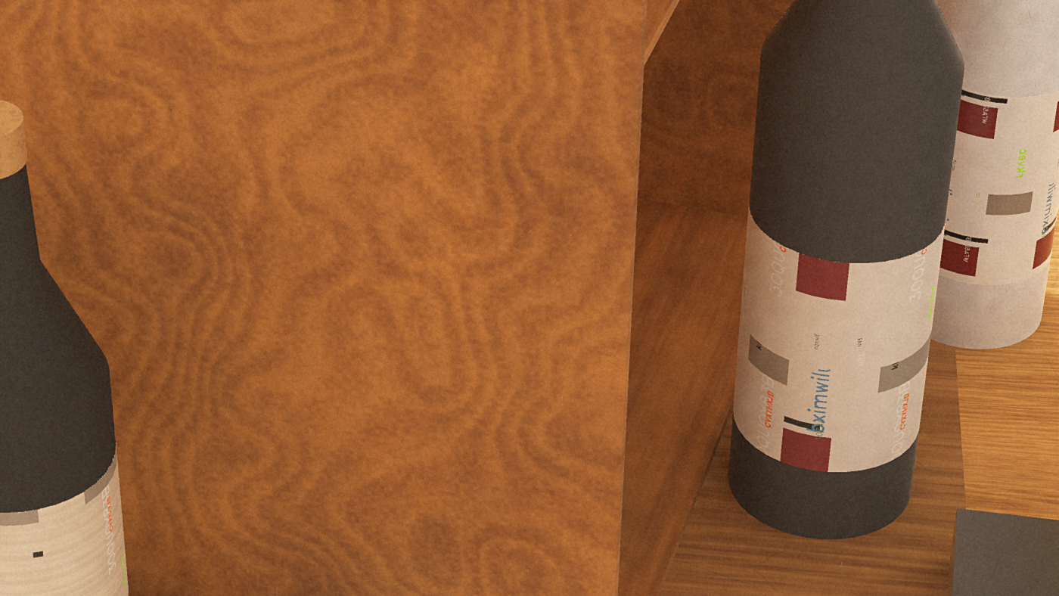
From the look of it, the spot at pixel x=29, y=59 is one hundred four centimetres from the camera.
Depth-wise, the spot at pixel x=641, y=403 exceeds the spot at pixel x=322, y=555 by nineteen centimetres.
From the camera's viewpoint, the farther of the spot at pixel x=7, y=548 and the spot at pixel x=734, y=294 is the spot at pixel x=734, y=294.
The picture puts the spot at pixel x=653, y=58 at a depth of one hundred forty-three centimetres.
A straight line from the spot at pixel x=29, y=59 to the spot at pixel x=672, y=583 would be thirty-nine centimetres long.
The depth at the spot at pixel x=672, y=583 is one hundred twenty-two centimetres.
